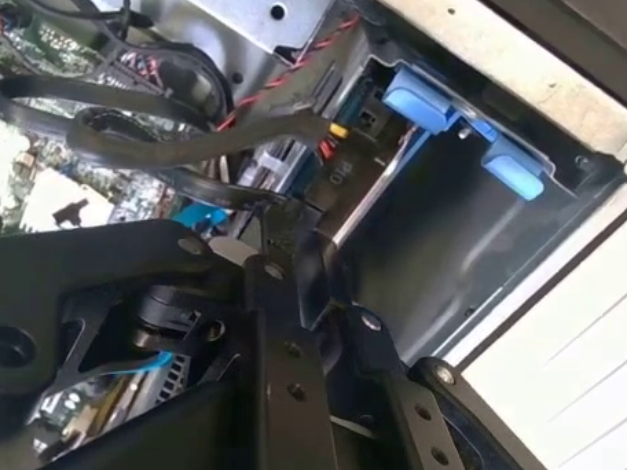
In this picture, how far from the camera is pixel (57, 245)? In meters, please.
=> 0.089 meters
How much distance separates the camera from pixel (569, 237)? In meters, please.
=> 0.144 meters
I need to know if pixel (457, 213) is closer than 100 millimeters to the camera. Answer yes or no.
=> no
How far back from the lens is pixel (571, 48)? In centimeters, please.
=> 12.2 centimeters
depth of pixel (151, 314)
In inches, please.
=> 4.0 inches
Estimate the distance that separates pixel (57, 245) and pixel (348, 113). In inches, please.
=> 3.3 inches
